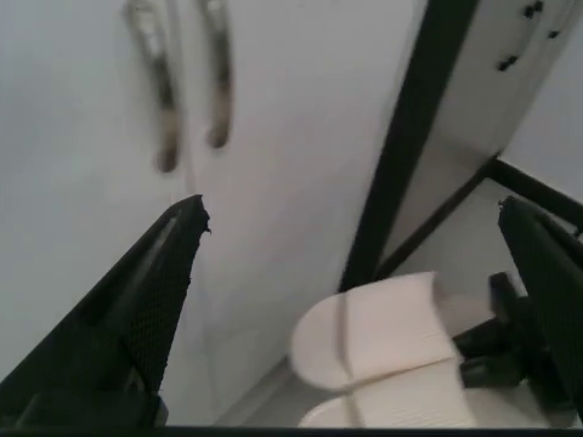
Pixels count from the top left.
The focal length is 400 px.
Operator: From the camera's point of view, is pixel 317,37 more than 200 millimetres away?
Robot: Yes
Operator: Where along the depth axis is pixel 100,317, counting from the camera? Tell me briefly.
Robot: Maybe 84 millimetres.
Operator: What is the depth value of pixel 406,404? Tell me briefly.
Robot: About 276 millimetres.
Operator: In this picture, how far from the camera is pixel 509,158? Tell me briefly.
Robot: 1166 millimetres from the camera.
